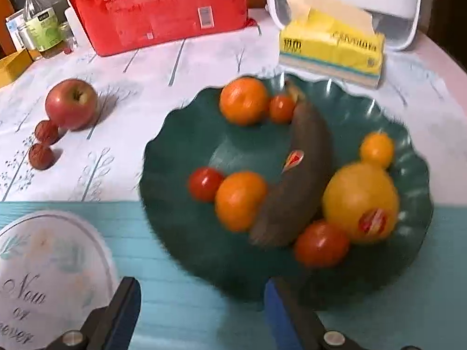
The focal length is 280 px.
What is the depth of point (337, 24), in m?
0.266
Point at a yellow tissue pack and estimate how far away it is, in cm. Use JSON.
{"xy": [329, 37], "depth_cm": 26.8}
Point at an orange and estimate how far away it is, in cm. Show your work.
Location: (241, 194)
Edge pixels: (225, 228), (251, 171)
Span in the image = sqrt((251 - 225)**2 + (228 - 171)**2) = 63 px
Real span ~ 4.1 cm
Depth = focal length * real span / span in the image = 280 * 4.1 / 63 = 18.2 cm
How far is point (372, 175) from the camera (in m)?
0.157
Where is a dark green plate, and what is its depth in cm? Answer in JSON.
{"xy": [195, 137], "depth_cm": 25.8}
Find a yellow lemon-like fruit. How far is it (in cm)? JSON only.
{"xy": [359, 198], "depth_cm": 15.3}
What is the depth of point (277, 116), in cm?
25.0
